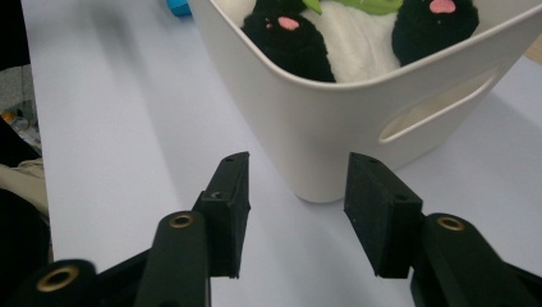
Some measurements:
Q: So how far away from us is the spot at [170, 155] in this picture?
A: The depth is 276 mm.
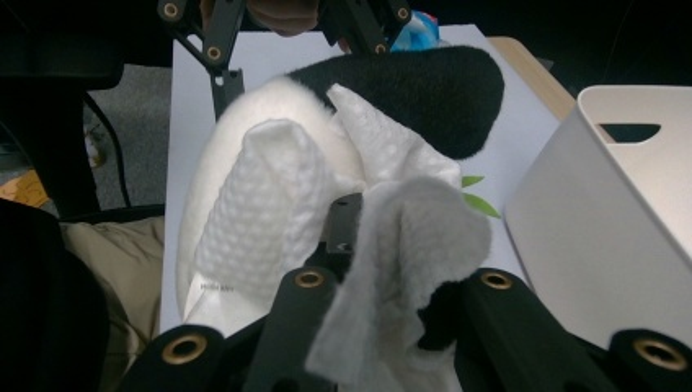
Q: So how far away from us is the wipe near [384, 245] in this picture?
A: The depth is 83 mm.
